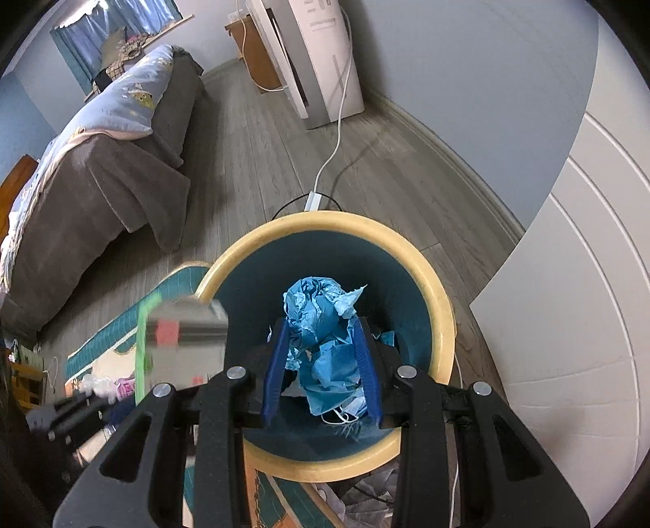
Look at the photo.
In this picture, how far from the camera is the crumpled blue paper wad at (321, 321), in millimeters? Number only. -> 120
Would the box at (183, 341) be more than 330 millimeters from the camera in this shot? -> no
From the camera, how far is the point at (391, 470), in millimeters? Number only. -> 306
Tell me how far into the scene the white appliance at (321, 61) sits, measured from the camera. [millimeters] Number only. -> 592
Estimate the camera's range to the point at (110, 285). [millimeters] Number only. -> 750
